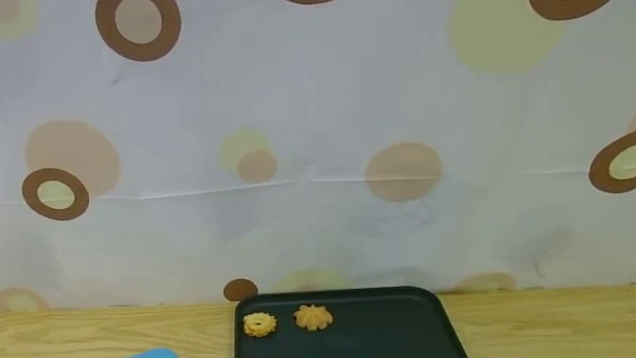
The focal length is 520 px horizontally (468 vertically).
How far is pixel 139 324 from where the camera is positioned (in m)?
0.597

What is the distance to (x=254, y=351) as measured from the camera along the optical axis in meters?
0.554

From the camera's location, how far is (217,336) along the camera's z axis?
0.573 metres

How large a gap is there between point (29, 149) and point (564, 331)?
608 millimetres

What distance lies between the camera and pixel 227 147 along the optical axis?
0.536 m

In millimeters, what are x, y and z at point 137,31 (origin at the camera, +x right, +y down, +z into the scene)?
(-158, -143, 462)

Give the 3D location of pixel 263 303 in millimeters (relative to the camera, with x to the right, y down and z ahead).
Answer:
(-65, 169, 624)

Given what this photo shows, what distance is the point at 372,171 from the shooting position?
1.874 ft

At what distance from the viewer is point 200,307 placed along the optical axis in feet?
2.034

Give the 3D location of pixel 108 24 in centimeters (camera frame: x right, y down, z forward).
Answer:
(-18.2, -15.0, 45.7)

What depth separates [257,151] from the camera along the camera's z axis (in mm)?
543

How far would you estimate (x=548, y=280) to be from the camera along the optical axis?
2.168 feet

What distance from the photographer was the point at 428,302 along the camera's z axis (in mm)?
626

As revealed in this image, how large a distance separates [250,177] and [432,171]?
7.32 inches
